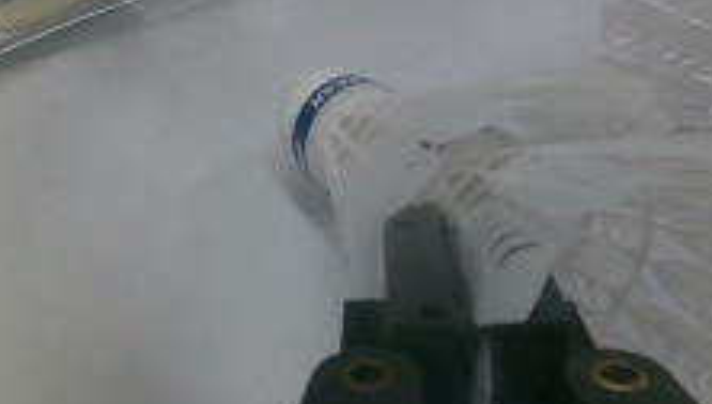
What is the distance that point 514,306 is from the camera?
0.08 m

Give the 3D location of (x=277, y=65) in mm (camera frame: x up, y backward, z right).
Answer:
(37, -194, -21)

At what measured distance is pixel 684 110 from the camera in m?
0.14

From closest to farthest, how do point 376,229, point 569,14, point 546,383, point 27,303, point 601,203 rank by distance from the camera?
point 546,383 < point 601,203 < point 376,229 < point 27,303 < point 569,14

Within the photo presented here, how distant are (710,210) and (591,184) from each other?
0.02 m

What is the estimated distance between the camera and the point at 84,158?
0.18 m

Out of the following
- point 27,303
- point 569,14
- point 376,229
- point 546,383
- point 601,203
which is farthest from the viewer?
point 569,14

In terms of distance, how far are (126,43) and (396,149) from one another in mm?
116

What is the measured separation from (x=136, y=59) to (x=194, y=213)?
63 mm

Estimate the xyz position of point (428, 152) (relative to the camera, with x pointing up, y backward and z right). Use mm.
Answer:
(9, -125, 13)

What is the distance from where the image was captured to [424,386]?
76mm

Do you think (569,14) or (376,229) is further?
(569,14)

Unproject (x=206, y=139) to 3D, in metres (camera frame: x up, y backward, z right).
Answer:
(0.016, -0.180, -0.038)

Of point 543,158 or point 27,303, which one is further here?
point 27,303

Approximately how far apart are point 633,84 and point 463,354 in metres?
0.09

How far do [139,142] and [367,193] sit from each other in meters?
0.08

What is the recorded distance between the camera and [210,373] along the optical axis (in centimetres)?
13.9

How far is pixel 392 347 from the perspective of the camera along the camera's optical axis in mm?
77

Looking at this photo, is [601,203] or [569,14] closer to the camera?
[601,203]

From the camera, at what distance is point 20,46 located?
0.21 meters

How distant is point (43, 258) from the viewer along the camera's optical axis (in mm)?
163

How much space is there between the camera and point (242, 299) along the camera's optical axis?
0.15 metres

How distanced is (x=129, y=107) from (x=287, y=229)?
0.07 m
